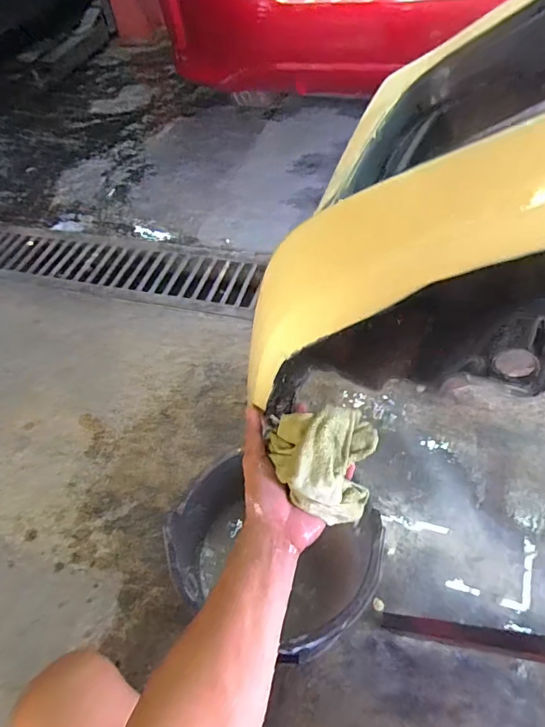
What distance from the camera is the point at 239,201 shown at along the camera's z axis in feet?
5.681

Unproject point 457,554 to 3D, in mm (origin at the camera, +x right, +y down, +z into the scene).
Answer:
(356, 367, 879)

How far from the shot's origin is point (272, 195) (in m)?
1.730

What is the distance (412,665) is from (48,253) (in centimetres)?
158.8

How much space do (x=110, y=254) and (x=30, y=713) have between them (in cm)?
138.5

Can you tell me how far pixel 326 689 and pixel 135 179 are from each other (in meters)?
1.830

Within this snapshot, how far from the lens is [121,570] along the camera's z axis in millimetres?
898

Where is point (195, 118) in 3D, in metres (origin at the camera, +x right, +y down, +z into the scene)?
(-0.375, -1.200, 2.230)

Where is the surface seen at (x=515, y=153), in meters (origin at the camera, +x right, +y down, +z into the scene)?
(0.124, -0.107, 0.233)

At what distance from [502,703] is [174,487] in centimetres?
70.0

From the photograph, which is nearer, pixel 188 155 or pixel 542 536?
pixel 542 536

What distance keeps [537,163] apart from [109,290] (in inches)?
55.52

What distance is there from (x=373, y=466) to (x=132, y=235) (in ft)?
3.840

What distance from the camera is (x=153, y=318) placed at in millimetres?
1353

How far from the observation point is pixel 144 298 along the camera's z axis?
4.742 ft

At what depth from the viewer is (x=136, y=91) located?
7.619 feet

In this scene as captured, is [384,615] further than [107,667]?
Yes

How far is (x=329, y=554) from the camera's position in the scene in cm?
73.4

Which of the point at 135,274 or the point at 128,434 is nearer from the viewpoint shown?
the point at 128,434

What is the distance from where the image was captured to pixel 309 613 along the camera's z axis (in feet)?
2.331

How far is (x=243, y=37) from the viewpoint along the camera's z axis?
1.643 meters

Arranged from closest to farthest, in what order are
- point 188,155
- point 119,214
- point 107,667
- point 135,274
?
point 107,667 < point 135,274 < point 119,214 < point 188,155

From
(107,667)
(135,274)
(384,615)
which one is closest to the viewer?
(107,667)
